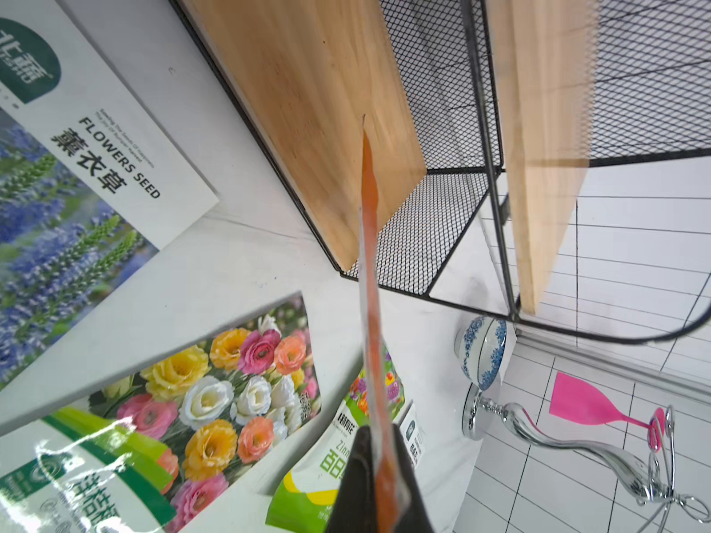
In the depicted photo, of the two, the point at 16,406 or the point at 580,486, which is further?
the point at 580,486

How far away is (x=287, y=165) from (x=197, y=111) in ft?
0.194

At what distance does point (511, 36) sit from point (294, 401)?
0.274 meters

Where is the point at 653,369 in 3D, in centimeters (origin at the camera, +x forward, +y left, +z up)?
(60.9, -63.1, -20.4)

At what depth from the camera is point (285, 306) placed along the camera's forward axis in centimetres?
24.6

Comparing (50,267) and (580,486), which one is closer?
(50,267)

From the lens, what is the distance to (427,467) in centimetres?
54.1

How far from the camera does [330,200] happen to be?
0.250 metres

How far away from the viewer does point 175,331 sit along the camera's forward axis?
190mm

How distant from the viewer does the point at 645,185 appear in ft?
1.116

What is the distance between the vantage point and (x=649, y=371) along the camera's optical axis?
618 millimetres

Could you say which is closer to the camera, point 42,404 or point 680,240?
point 42,404

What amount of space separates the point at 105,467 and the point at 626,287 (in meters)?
0.664

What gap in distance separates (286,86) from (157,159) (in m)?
0.092

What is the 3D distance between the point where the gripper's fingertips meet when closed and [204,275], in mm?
150

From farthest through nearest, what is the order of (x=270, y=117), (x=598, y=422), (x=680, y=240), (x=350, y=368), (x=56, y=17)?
(x=598, y=422) > (x=680, y=240) > (x=350, y=368) > (x=270, y=117) > (x=56, y=17)

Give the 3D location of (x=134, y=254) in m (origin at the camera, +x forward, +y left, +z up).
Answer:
(0.167, 0.120, 0.006)

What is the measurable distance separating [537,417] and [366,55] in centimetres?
78.7

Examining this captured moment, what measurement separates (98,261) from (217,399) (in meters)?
0.115

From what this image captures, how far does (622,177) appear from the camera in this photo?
0.347 m

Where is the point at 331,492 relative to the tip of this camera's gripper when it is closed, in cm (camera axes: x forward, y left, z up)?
(22.2, 2.9, -17.3)

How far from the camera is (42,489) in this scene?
0.156m

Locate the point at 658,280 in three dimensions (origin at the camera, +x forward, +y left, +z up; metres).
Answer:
(0.433, -0.457, -0.020)

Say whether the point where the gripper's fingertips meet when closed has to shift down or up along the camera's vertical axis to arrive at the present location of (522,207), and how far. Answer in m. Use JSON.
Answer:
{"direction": "up", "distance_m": 0.074}

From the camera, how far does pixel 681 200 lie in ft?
1.093

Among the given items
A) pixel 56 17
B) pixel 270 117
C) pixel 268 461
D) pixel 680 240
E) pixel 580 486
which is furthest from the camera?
pixel 580 486

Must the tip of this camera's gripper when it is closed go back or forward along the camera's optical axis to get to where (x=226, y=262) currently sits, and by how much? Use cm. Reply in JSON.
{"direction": "forward", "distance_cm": 11.0}
